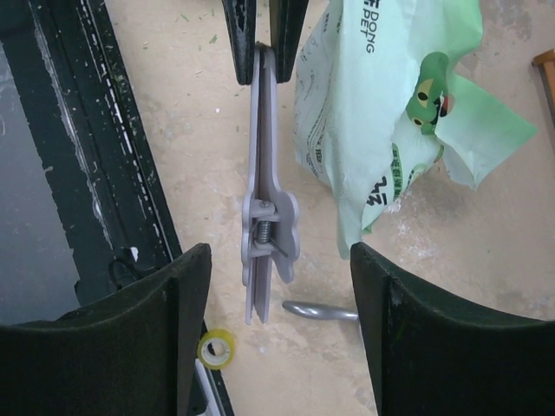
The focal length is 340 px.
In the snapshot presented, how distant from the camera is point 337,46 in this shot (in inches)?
10.21

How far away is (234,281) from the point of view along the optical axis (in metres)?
0.446

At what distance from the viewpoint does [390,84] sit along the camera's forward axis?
26.3 centimetres

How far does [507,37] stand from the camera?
447 mm

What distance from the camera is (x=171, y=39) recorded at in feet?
1.413

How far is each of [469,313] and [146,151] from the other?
1.423ft

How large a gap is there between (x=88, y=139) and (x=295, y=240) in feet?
1.286

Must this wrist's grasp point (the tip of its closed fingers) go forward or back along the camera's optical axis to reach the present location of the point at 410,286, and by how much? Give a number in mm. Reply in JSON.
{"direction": "back", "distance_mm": 56}

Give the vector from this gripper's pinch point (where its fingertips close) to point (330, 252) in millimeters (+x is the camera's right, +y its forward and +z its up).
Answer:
(64, 300, -37)

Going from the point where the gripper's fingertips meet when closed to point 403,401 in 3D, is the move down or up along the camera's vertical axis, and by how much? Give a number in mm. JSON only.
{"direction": "down", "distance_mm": 33}

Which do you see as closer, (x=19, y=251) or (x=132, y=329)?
(x=132, y=329)

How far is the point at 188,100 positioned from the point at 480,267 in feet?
1.465

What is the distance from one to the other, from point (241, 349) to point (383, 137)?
335 millimetres

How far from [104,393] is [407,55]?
0.946ft

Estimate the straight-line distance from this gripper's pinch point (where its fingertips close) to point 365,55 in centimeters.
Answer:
18.7

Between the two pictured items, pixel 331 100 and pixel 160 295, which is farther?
pixel 331 100

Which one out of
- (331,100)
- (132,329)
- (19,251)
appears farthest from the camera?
(19,251)

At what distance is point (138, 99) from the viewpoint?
0.433 metres

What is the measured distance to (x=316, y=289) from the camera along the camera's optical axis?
0.450 meters

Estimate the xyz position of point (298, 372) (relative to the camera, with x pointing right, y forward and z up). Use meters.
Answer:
(0.021, 0.454, -0.214)

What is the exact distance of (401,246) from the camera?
45.3 cm

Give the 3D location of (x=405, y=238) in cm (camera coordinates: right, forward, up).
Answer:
(16.2, 45.2, -3.5)

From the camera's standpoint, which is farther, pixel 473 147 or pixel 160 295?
pixel 473 147

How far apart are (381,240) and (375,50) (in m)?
0.256

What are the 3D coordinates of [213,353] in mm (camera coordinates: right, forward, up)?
(-90, 438, -182)

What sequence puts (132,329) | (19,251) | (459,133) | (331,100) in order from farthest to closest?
(19,251) → (459,133) → (331,100) → (132,329)

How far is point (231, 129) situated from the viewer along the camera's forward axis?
438 millimetres
